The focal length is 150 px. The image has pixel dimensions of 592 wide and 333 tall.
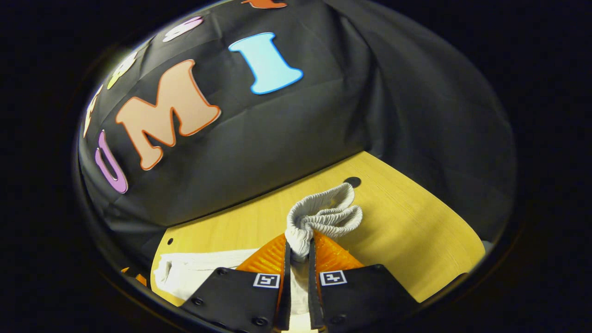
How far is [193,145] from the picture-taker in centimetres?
41.9

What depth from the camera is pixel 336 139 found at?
1.691 ft

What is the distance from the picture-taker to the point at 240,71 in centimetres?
34.0

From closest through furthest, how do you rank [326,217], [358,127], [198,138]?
[326,217]
[198,138]
[358,127]

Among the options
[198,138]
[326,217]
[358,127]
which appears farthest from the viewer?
[358,127]

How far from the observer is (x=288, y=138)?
0.473 metres

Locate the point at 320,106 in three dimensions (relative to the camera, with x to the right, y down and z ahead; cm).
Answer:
(7.9, -23.8, 44.5)

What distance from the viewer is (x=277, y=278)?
0.197 feet

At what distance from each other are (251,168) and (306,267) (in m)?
0.452

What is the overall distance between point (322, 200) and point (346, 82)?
481 millimetres

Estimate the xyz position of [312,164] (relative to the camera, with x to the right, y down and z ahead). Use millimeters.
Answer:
(60, -25, 553)

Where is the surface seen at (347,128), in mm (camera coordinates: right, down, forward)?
(185, -175, 505)

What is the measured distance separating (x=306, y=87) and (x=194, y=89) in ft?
1.218

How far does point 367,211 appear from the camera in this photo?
0.358m

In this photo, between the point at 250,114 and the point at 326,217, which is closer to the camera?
the point at 326,217

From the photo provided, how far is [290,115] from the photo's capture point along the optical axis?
0.442 meters

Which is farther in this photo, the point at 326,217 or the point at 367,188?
the point at 367,188

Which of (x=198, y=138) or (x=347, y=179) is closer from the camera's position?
(x=198, y=138)

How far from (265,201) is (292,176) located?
160 mm

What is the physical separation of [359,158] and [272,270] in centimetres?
62.5

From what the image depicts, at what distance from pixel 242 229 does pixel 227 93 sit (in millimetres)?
521

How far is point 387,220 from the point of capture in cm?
30.1

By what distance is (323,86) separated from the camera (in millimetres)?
413
